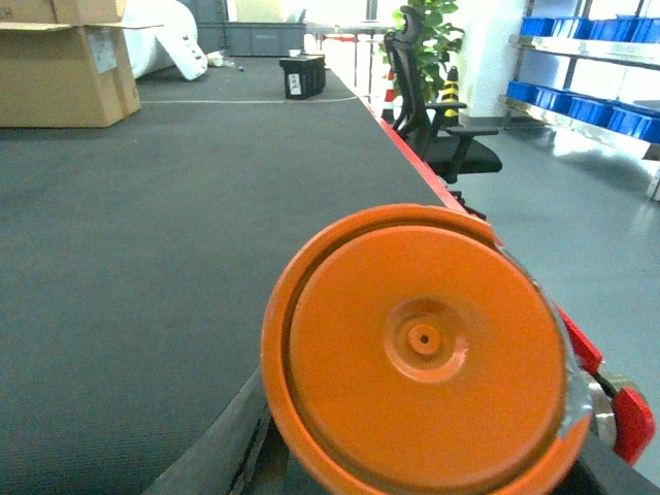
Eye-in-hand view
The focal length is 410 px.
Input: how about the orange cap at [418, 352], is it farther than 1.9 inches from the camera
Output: Yes
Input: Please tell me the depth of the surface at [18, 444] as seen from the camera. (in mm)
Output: 325 millimeters
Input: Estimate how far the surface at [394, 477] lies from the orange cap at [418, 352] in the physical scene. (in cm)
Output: 1.9 centimeters
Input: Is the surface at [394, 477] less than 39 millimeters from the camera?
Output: No
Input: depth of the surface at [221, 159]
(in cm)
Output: 92.7 centimeters
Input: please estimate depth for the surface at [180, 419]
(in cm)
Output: 34.4 centimeters
